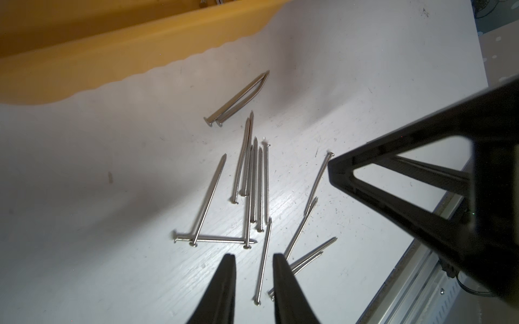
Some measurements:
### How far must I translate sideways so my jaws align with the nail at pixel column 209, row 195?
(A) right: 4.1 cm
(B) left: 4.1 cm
B

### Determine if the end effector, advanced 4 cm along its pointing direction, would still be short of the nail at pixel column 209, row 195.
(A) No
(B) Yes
B

